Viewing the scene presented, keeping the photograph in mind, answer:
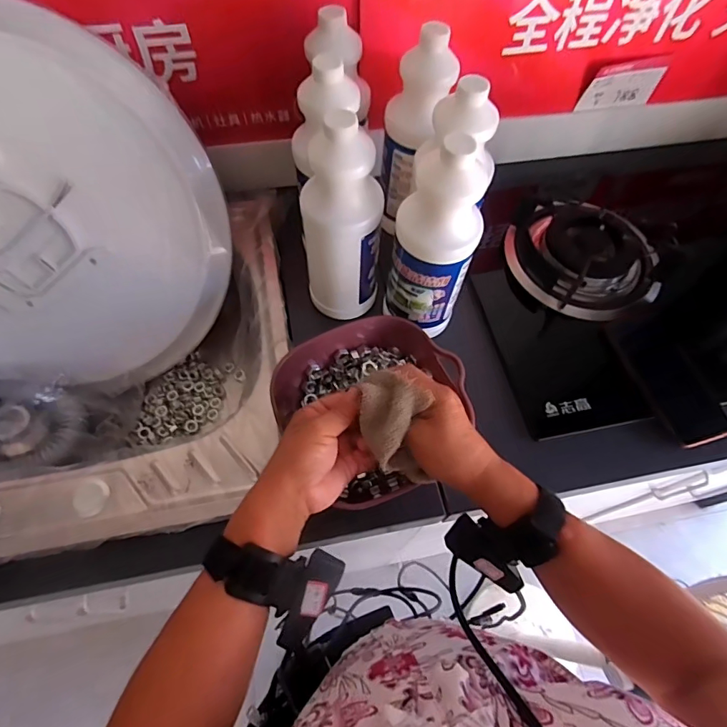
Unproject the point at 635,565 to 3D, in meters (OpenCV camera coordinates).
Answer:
(0.196, 0.146, 0.328)

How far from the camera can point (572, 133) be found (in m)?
0.72

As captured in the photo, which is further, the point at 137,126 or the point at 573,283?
the point at 573,283

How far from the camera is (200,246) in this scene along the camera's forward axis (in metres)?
0.56

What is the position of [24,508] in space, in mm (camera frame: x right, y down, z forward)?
(-330, 141, 436)

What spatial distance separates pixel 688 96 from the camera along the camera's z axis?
2.323ft

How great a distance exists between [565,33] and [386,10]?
0.24 m

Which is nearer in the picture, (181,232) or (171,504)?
(171,504)

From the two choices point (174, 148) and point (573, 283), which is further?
point (573, 283)

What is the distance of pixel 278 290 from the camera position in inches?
22.47

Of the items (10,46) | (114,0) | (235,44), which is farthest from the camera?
(235,44)

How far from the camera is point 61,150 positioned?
1.540ft

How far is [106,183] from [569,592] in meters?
0.59

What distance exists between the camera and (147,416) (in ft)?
2.06

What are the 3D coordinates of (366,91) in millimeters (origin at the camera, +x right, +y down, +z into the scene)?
(4, -315, 531)

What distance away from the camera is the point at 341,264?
48.7 centimetres

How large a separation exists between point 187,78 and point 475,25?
348mm

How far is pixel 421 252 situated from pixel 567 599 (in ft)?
1.04

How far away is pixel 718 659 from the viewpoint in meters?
0.29

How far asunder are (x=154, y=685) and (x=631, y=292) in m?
0.67

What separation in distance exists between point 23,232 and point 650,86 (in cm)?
85.9

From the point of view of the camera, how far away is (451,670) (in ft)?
0.89

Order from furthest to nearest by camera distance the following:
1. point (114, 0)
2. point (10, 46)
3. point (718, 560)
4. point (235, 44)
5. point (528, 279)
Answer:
point (718, 560) > point (528, 279) > point (235, 44) > point (114, 0) > point (10, 46)
